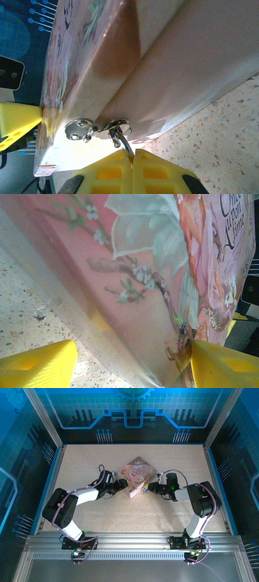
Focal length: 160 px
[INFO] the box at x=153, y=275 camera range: 6.2 cm
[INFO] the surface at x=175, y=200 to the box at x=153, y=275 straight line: 3.7 cm
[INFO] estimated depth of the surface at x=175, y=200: 6.9 cm
